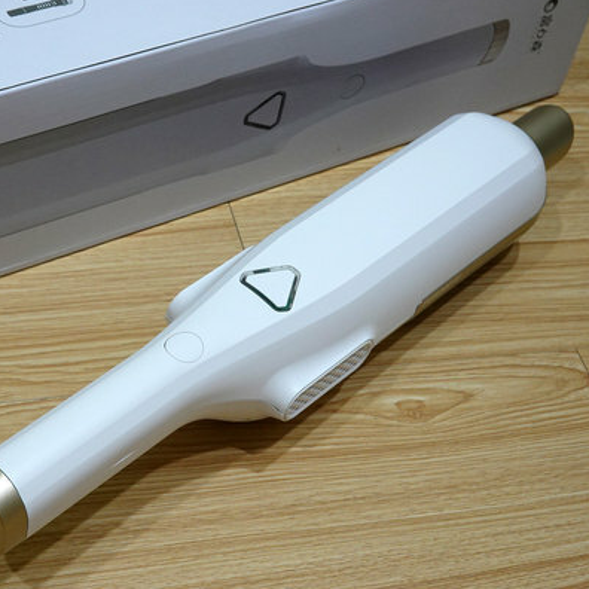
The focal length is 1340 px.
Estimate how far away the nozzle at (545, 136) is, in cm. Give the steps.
Edge pixels: (532, 109), (565, 155)
Physical span: about 3.4 cm
Apparent span = sqrt((565 - 532)^2 + (155 - 109)^2) = 57 px
Depth = focal length * physical span / apparent span = 1340 * 3.4 / 57 = 79.9 cm
